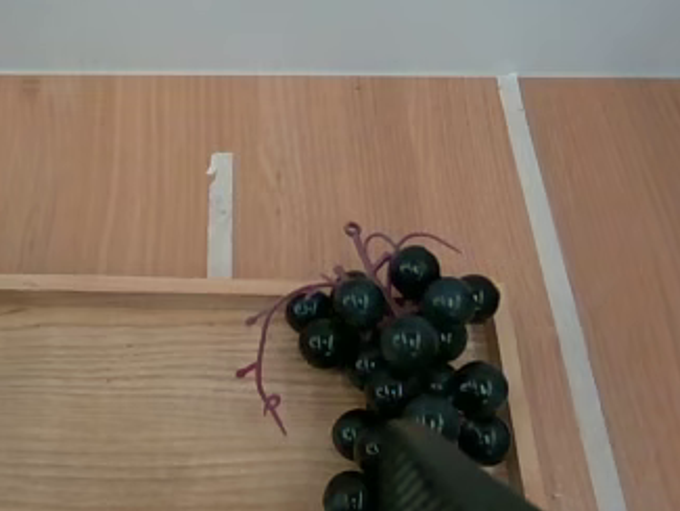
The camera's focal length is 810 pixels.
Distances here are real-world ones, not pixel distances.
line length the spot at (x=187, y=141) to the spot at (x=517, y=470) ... 9 inches
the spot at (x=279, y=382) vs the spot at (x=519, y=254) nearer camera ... the spot at (x=279, y=382)
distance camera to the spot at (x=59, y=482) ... 13 inches
